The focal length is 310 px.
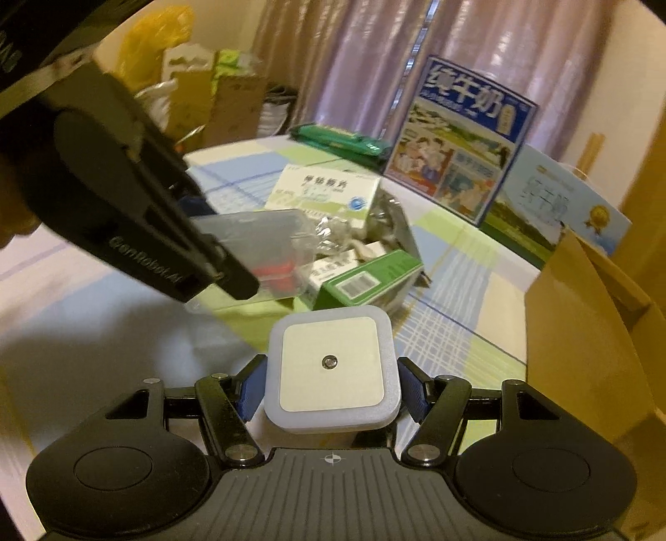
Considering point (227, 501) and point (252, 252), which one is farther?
point (252, 252)

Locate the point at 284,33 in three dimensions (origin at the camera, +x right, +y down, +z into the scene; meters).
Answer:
(-0.273, -1.489, 1.351)

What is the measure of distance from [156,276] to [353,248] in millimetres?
222

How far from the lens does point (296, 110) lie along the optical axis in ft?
4.819

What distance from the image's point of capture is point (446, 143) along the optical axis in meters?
0.510

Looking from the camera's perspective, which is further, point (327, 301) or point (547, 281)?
point (547, 281)

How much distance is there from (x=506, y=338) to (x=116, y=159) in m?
0.371

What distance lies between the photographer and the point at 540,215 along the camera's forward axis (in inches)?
18.67

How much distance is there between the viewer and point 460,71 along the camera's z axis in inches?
16.78

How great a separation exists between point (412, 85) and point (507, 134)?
101.9 centimetres

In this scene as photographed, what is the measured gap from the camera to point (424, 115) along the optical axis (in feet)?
1.647

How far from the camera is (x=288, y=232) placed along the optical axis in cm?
17.0

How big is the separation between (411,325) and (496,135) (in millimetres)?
420

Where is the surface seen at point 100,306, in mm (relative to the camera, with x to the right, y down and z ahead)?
(-171, 14, 184)

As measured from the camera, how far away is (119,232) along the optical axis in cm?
7.0

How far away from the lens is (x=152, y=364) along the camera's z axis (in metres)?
0.170

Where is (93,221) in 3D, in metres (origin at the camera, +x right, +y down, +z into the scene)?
(-0.062, -0.017, 0.062)

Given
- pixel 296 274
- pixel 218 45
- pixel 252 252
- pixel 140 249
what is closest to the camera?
pixel 140 249

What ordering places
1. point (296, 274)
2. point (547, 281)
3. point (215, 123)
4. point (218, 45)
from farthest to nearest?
point (218, 45)
point (215, 123)
point (547, 281)
point (296, 274)

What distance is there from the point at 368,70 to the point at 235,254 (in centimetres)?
156.4

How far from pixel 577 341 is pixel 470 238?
0.326 meters

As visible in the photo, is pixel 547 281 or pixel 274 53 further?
pixel 274 53

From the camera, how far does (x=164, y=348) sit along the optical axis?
0.182 meters
